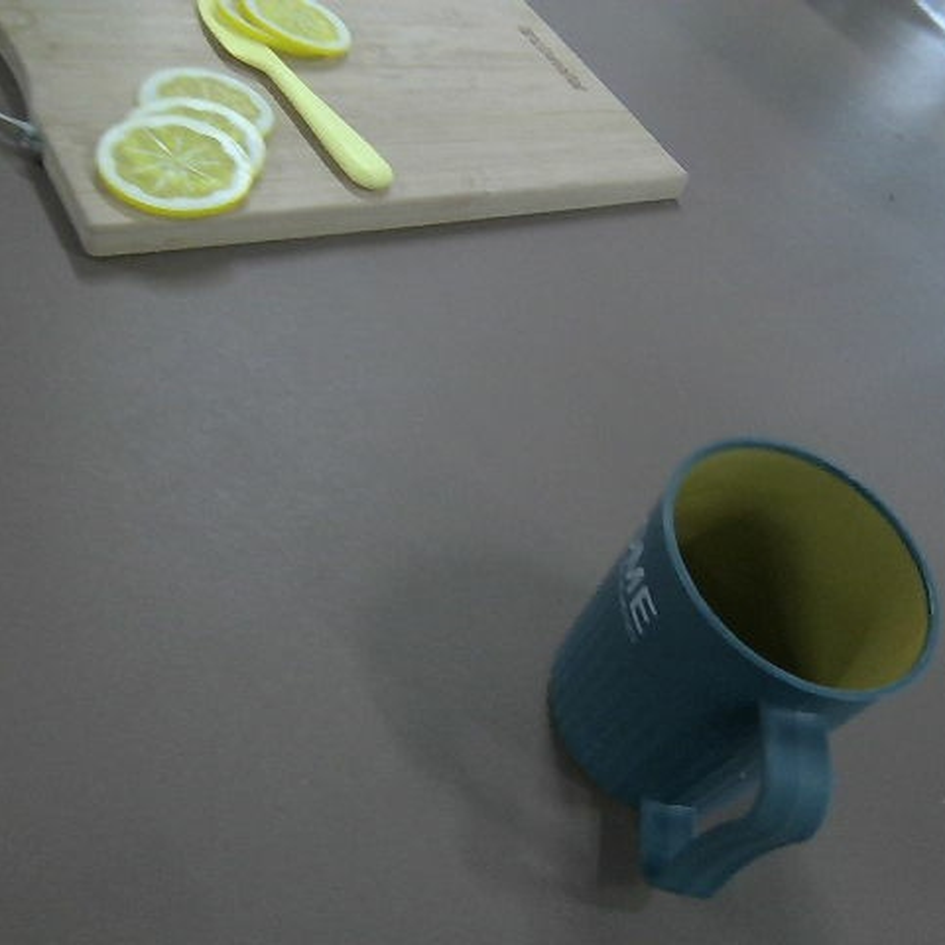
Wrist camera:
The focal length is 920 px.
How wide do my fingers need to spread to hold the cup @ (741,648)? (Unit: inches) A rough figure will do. 3 inches
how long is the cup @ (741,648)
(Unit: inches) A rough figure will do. 5 inches
